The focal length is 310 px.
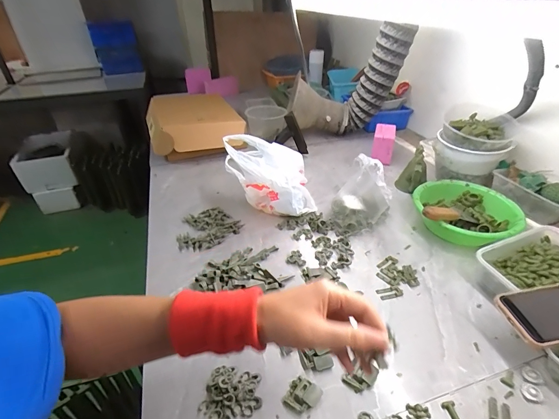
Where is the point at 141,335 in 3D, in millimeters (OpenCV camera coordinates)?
(-141, 129, 321)

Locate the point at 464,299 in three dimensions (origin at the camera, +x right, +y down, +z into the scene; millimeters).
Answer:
(312, 152, 529)

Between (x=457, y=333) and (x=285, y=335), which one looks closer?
(x=285, y=335)

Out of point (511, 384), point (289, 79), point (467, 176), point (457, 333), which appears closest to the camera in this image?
point (511, 384)

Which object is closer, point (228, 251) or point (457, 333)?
point (457, 333)

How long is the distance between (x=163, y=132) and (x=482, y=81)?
1054 mm

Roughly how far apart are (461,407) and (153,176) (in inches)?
33.94

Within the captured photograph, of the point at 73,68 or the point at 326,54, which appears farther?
the point at 73,68

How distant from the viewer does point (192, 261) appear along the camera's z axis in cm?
61.5

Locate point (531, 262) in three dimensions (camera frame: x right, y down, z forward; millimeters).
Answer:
(442, 93, 551)

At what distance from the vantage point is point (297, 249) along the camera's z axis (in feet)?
2.02

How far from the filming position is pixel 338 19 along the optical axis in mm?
1308

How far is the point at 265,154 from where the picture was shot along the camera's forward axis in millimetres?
682

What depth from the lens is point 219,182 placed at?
85.6 cm

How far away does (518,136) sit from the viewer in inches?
31.28

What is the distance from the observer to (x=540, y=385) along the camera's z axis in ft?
1.35

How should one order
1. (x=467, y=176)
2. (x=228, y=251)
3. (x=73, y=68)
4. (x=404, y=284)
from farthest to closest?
1. (x=73, y=68)
2. (x=467, y=176)
3. (x=228, y=251)
4. (x=404, y=284)

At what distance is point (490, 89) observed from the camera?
41.88 inches

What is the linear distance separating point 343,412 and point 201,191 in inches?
23.17

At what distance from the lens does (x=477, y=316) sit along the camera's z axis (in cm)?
50.4

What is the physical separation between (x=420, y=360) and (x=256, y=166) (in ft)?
1.44

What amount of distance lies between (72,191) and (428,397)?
7.510ft

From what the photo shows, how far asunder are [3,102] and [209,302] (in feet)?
7.29
